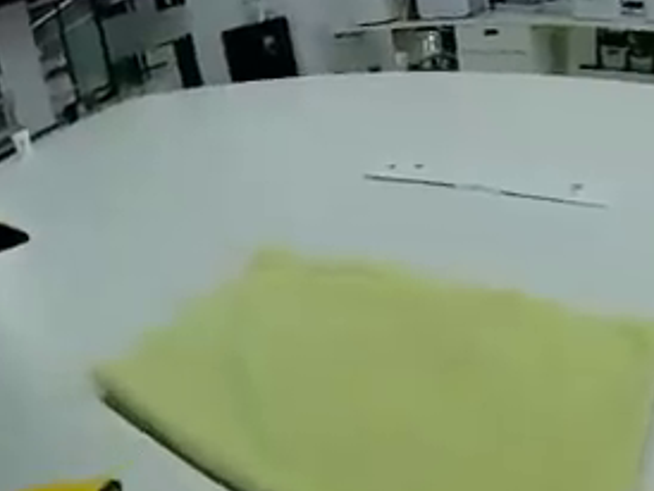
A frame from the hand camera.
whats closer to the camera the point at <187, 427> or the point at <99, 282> That would be the point at <187, 427>.
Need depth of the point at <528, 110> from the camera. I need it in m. Somewhere near 0.741 metres.
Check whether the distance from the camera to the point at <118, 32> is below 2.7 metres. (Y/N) N.
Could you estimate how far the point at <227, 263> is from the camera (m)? It's roughly 0.486 metres from the lens.
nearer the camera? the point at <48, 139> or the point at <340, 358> The point at <340, 358> is nearer the lens.
